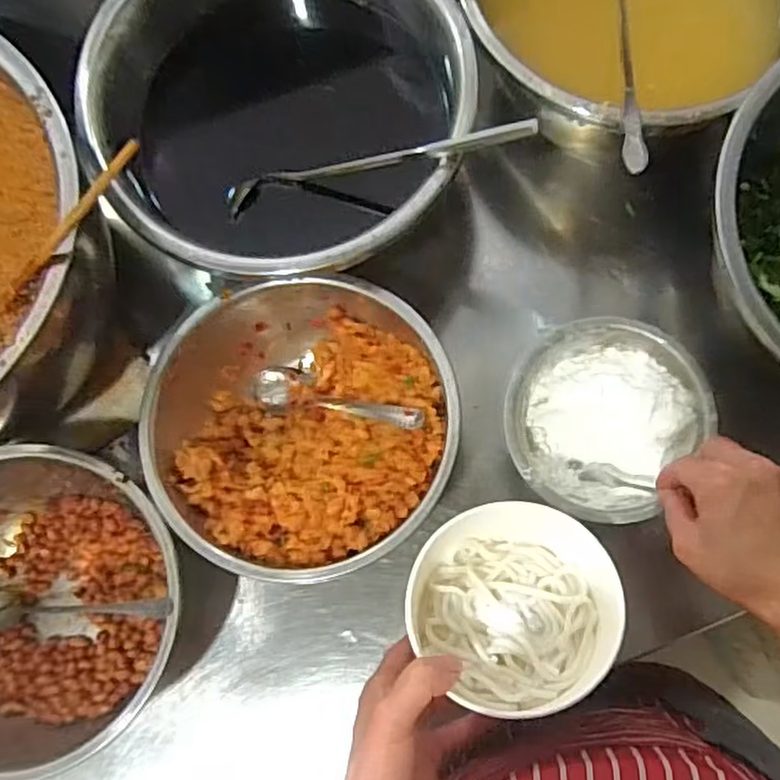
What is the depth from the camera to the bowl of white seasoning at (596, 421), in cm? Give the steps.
Opposite edges: (503, 421), (717, 421)
Real size parallel to the image plane ≈ 16.0 cm
Apparent size = 717 − 503 = 214 px
Focal length ≈ 680 px
Distance from the camera = focal length × real size / apparent size = 680 × 16.0 / 214 = 50.8 cm
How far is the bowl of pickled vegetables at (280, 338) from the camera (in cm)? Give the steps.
Opposite edges: (137, 431), (460, 431)
Real size parallel to the image plane ≈ 23.7 cm
Apparent size = 460 − 137 = 323 px
Distance from the camera = focal length × real size / apparent size = 680 × 23.7 / 323 = 49.9 cm
